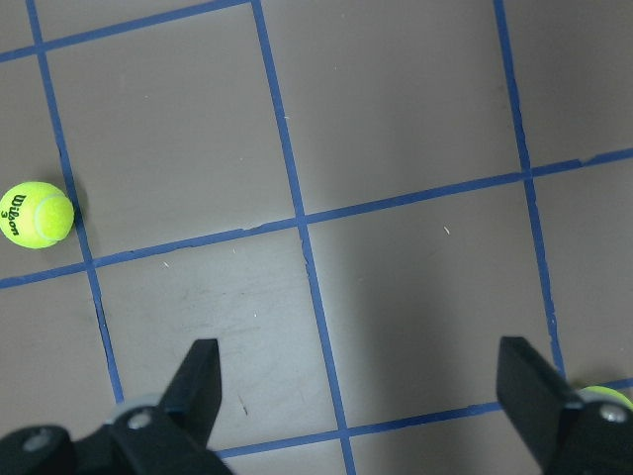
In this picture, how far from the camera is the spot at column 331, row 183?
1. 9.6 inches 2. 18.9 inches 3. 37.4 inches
2
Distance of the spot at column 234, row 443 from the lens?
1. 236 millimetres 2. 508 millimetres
2
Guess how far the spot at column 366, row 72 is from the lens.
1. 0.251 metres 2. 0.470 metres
2
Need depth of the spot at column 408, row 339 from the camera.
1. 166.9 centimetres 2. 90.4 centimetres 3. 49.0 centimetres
3
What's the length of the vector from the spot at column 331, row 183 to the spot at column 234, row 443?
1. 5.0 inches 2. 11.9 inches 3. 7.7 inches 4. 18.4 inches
2
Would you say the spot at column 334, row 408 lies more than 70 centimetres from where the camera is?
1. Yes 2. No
2
